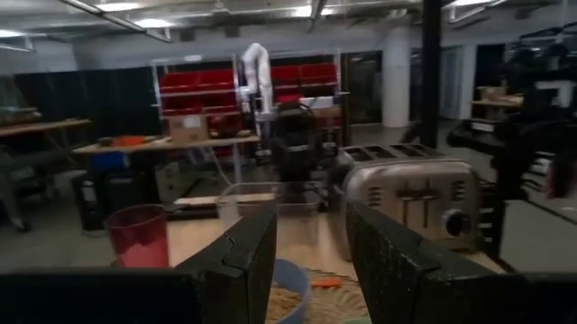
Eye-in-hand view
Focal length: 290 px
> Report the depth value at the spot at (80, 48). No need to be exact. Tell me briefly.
That's 4.9m.
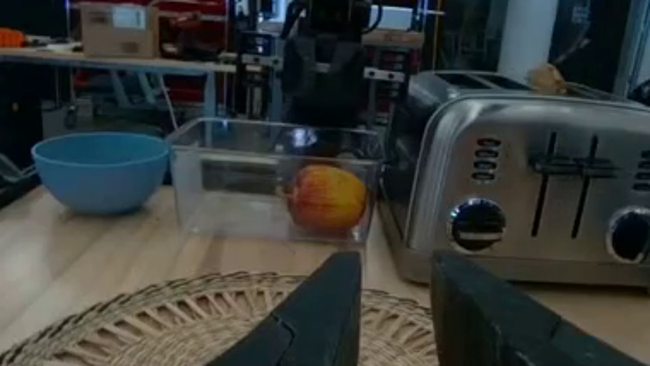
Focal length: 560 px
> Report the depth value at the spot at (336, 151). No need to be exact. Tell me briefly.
That's 0.7m.
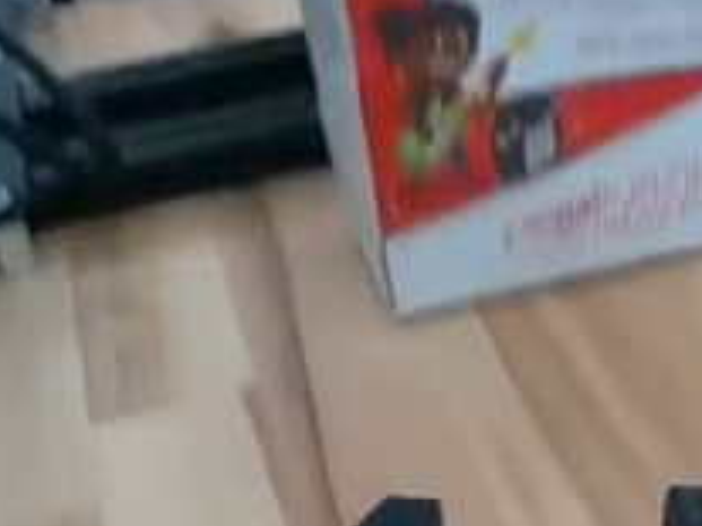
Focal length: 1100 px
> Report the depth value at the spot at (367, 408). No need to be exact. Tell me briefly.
That's 0.3m.
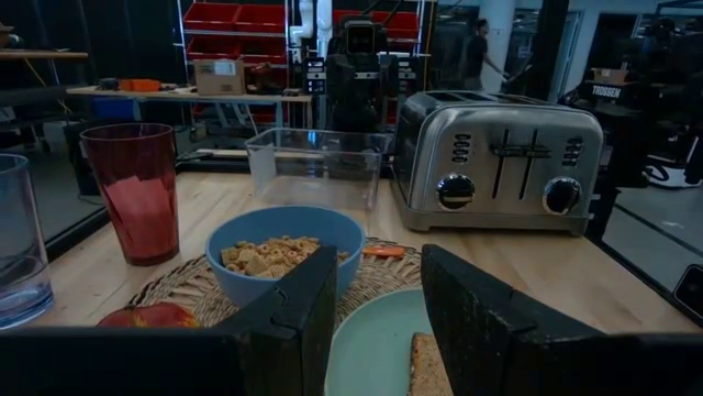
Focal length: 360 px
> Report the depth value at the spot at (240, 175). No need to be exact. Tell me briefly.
That's 0.8m.
